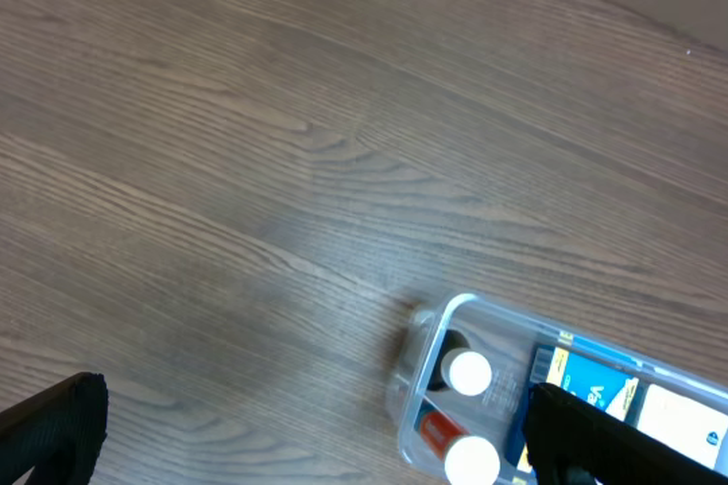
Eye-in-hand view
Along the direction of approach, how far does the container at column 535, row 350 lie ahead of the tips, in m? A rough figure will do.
Approx. 0.26 m.

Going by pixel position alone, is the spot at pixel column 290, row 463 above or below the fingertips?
Below.

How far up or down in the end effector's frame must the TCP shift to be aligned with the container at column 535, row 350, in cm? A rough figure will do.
Down: 21 cm.

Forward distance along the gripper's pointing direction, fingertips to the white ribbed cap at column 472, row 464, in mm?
Approx. 111 mm.

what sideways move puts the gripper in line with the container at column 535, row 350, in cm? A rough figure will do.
Right: 21 cm.

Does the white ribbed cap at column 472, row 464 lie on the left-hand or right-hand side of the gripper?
Right.

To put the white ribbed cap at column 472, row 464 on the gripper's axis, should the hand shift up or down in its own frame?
Down.

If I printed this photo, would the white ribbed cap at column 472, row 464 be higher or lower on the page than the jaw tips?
Lower.

